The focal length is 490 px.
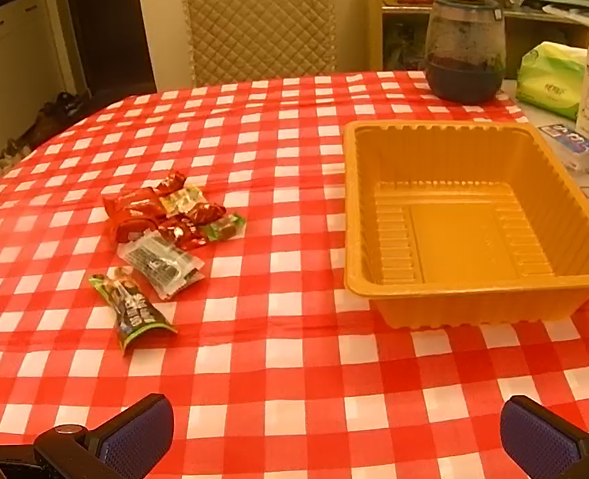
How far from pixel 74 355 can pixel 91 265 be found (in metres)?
0.125

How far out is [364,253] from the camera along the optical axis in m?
0.369

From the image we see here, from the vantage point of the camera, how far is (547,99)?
69.3cm

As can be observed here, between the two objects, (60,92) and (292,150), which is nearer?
(292,150)

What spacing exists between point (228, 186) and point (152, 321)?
9.07 inches

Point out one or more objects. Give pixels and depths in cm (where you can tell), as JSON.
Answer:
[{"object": "checkered tablecloth", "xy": [311, 405], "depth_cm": 33.3}, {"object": "orange tray", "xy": [472, 277]}]

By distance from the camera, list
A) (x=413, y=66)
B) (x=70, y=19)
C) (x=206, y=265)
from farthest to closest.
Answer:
(x=70, y=19) > (x=413, y=66) > (x=206, y=265)

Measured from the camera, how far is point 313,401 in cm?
33.5

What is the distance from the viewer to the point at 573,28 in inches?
45.69

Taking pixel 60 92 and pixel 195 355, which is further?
pixel 60 92

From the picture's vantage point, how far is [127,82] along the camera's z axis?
326.0cm

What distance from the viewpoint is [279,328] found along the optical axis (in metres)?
0.391

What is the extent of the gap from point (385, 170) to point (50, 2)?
3206 mm

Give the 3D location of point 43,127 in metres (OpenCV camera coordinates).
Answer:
(-1.522, -0.694, 2.723)

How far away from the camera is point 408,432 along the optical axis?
1.002 feet

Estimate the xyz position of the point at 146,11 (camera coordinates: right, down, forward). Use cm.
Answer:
(-51.0, -77.3, 153.0)

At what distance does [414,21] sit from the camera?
1.495 metres

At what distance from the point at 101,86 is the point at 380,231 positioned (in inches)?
132.27
